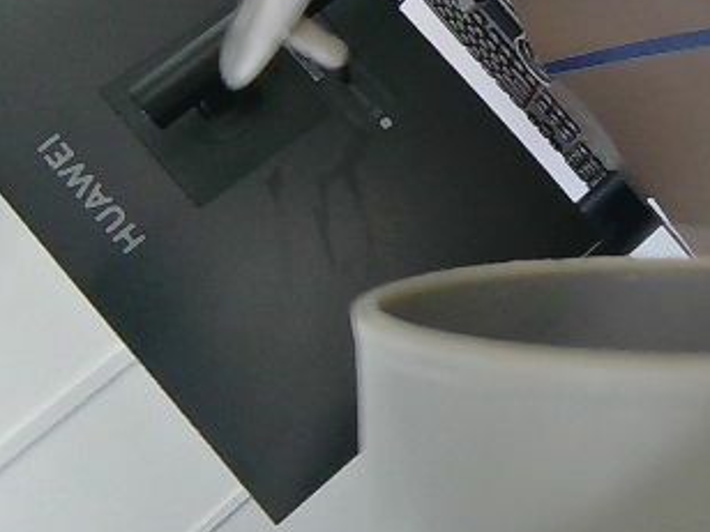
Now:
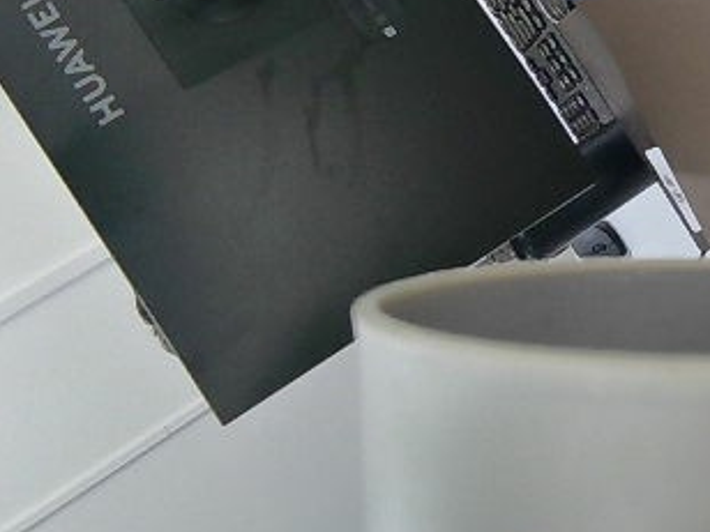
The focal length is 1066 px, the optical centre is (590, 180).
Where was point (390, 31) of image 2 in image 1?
[386, 122]
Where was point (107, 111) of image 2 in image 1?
[129, 239]
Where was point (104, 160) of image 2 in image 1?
[132, 285]
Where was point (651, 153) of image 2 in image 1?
[650, 201]
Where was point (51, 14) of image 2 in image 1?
[66, 153]
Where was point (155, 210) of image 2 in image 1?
[185, 326]
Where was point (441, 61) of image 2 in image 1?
[438, 144]
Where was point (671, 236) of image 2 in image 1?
hidden
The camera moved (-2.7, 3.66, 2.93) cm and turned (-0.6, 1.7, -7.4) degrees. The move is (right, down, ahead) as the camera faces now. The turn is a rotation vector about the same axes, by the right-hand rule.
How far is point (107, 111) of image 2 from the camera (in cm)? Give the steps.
In image 1: (129, 239)
Lens distortion: small
Corrected for the turn = (129, 239) rotated by (0.6, -1.7, 7.4) degrees = (88, 166)
Parallax in y = 166 - 111 = 55 px
Pixels from centre = 166 - 180 = -14 px
Depth = (focal length · move down - pixels from centre · move ahead) / parallax = (1066 · 3.66 - (-14) · 2.93) / 55 = (3901.56 - (-41.02)) / 55 = 3942.58 / 55 = 71.7 cm
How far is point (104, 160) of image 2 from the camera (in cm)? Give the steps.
In image 1: (132, 285)
Lens distortion: small
Corrected for the turn = (132, 285) rotated by (0.6, -1.7, 7.4) degrees = (85, 212)
Parallax in y = 212 - 160 = 52 px
Pixels from centre = 212 - 180 = 32 px
Depth = (focal length · move down - pixels from centre · move ahead) / parallax = (1066 · 3.66 - 32 · 2.93) / 52 = (3901.56 - 93.76) / 52 = 3807.8 / 52 = 73.2 cm
